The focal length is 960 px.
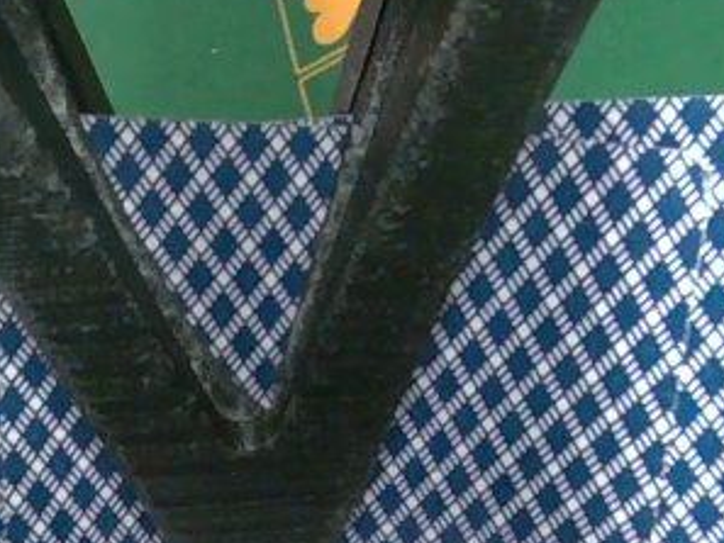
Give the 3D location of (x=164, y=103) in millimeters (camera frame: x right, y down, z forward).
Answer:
(-95, -81, 458)

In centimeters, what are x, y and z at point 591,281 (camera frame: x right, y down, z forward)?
(2.0, 0.1, 8.8)

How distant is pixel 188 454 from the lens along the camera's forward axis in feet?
0.271

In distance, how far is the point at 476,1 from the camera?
0.065 meters

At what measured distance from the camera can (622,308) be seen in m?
0.088

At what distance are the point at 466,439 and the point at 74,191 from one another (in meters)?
0.043

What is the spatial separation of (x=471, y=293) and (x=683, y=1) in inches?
11.04

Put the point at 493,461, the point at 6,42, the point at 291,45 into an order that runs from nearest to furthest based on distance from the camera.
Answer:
the point at 6,42 → the point at 493,461 → the point at 291,45

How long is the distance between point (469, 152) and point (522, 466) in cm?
3.4

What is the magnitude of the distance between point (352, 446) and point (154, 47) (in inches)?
16.25

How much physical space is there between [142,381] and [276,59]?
14.15 inches

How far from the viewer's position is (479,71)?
0.068m

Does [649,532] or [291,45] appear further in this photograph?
[291,45]

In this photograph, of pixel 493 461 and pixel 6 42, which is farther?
pixel 493 461

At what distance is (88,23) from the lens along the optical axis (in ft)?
1.615

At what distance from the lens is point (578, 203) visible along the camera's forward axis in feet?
0.285

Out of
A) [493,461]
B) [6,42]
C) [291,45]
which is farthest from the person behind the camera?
[291,45]

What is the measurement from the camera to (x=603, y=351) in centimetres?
8.9

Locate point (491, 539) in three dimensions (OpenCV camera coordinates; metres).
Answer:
(0.012, 0.026, 0.092)

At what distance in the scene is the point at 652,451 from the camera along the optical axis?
3.50 inches

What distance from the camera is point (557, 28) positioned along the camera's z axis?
67 mm
